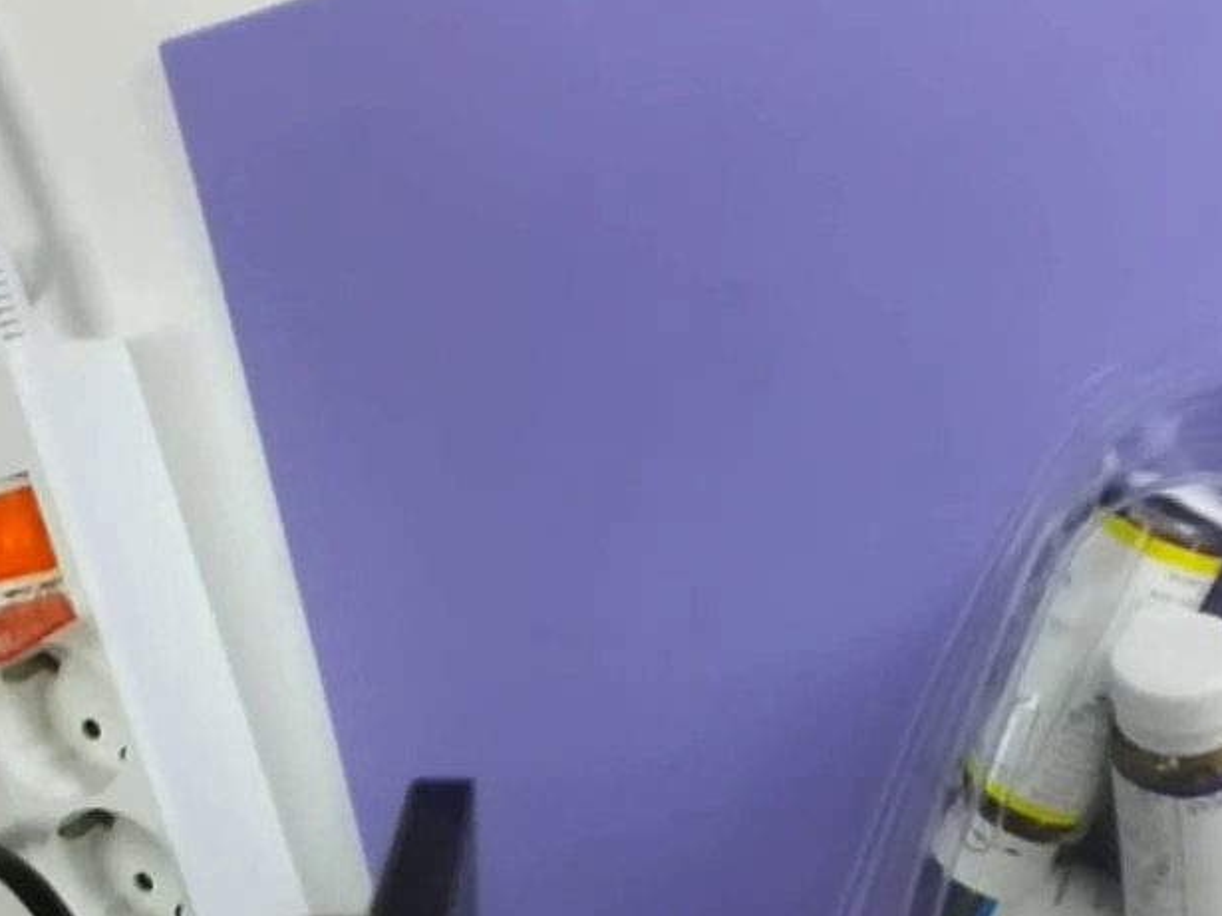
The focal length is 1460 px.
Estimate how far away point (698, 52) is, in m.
0.30
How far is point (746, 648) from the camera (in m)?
0.33
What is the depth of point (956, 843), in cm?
27.7
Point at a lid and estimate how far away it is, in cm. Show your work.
Pixel: (1181, 682)
Edge pixels: (1180, 607), (1180, 754)
Span in pixels = 754 - 607 = 147 px
True span ≈ 2.4 cm
Depth = focal length × true span / span in pixels = 1460 × 2.4 / 147 = 23.8 cm
